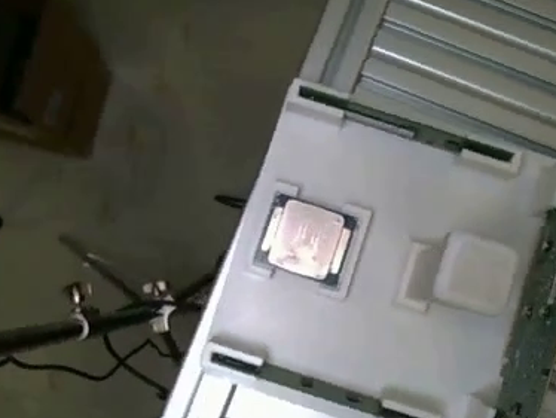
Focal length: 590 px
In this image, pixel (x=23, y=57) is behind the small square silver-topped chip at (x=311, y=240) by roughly 671 millimeters.
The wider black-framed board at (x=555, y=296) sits 298 millimeters from the camera.
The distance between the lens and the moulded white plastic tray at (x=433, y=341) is 351 millimeters.
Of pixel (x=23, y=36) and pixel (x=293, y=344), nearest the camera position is pixel (x=293, y=344).
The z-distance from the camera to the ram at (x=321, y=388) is 342 millimeters.
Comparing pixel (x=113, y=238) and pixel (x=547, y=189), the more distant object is pixel (x=113, y=238).
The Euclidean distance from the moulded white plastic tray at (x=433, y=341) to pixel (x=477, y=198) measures 94 millimeters.
